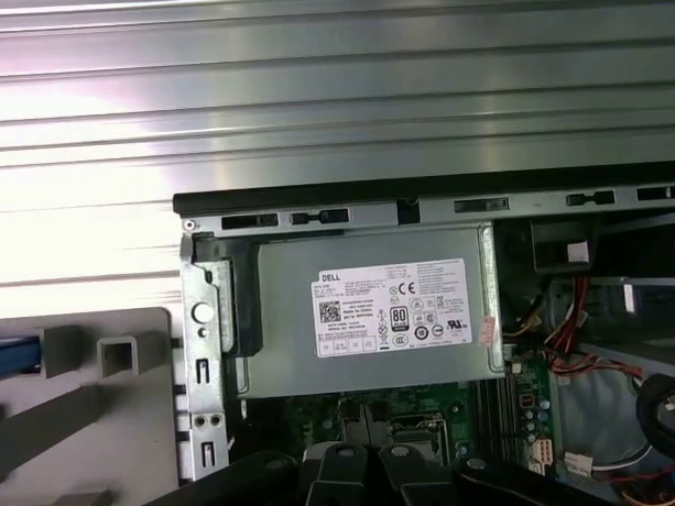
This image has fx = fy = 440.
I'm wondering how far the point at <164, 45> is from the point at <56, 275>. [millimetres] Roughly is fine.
221 millimetres.

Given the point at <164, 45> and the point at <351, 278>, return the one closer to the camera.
The point at <351, 278>.

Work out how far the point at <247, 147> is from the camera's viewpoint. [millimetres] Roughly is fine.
378 millimetres.

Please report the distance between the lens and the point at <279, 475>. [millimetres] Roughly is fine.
100 millimetres.

